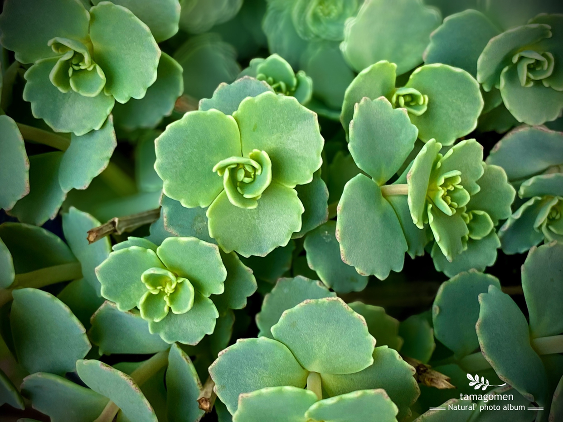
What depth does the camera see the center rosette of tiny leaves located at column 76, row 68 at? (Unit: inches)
6.1

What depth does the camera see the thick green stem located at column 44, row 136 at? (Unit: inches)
6.5

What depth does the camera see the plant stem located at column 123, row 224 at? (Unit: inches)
6.3

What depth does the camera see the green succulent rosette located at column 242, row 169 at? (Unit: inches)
5.8

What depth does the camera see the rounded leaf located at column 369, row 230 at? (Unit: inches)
5.8

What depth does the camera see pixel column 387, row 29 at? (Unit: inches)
6.6

